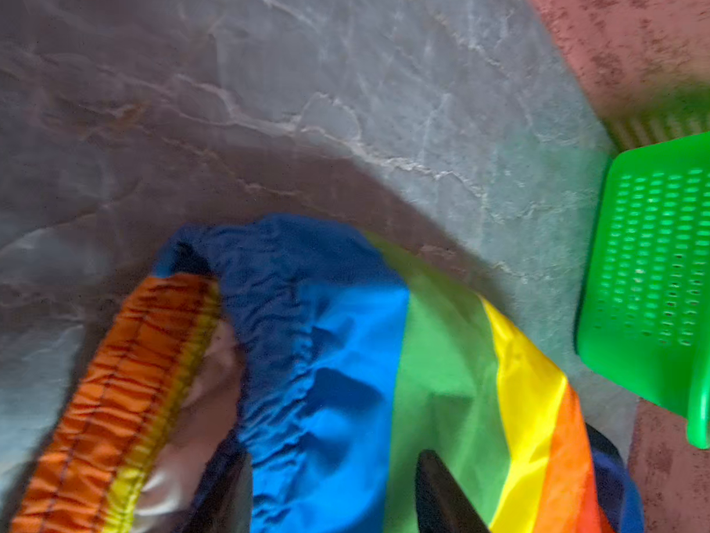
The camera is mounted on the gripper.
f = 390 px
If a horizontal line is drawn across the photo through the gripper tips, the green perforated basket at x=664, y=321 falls above it.
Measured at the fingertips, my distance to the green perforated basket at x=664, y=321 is 33.7 centimetres.
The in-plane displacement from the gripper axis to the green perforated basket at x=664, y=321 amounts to 26.3 centimetres to the right and 9.7 centimetres down.
